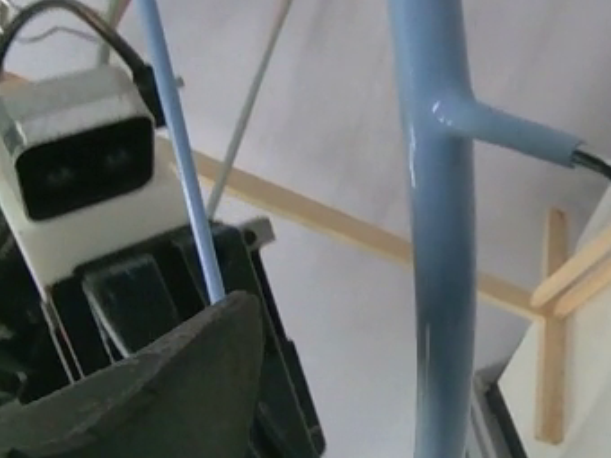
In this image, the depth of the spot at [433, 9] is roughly 10.6 centimetres.
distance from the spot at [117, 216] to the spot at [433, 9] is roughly 18.7 centimetres
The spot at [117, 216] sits 27.3 centimetres from the camera.
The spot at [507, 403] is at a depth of 80.3 centimetres.
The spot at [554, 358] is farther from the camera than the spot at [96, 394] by 62.6 centimetres.
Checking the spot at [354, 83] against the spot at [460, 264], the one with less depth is the spot at [460, 264].
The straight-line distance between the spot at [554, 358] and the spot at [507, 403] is 10.0 centimetres.
